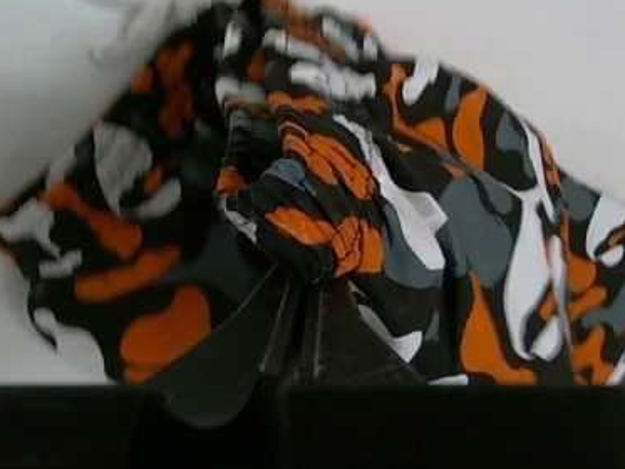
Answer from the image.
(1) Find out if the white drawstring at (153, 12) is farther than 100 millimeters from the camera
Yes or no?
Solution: Yes
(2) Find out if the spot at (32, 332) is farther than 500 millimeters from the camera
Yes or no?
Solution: No
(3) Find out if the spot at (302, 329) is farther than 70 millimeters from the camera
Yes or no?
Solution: Yes
